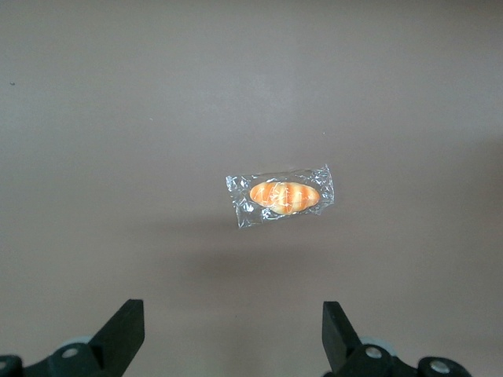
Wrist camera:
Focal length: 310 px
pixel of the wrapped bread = (284, 195)
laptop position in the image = Laptop not visible.
